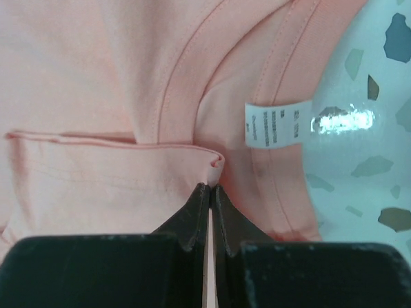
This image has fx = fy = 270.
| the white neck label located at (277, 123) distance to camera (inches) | 5.4 |
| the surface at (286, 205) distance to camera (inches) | 6.4 |
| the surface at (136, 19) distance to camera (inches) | 5.1 |
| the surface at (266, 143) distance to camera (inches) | 5.7 |
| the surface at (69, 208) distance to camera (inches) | 7.8 |
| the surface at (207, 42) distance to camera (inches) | 5.4 |
